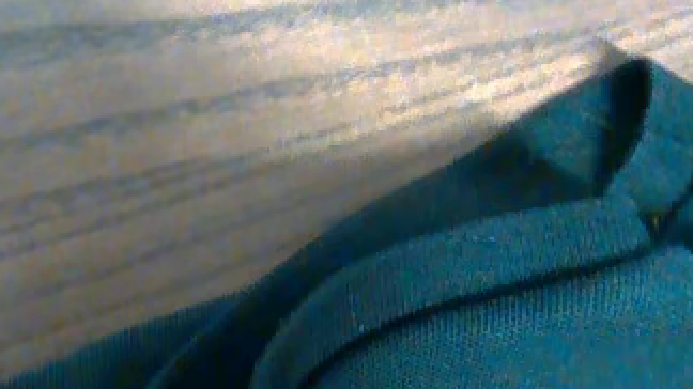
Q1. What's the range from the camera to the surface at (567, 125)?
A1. about 15.2 cm

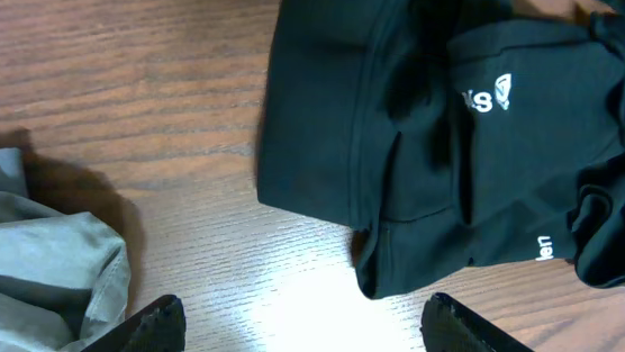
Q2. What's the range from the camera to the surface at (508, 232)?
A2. about 25.9 cm

